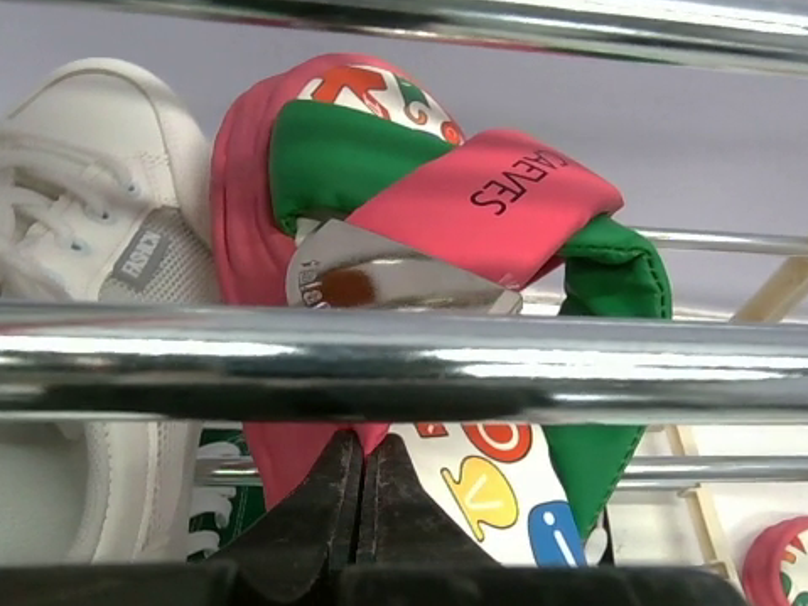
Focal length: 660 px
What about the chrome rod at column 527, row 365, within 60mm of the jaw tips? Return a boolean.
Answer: false
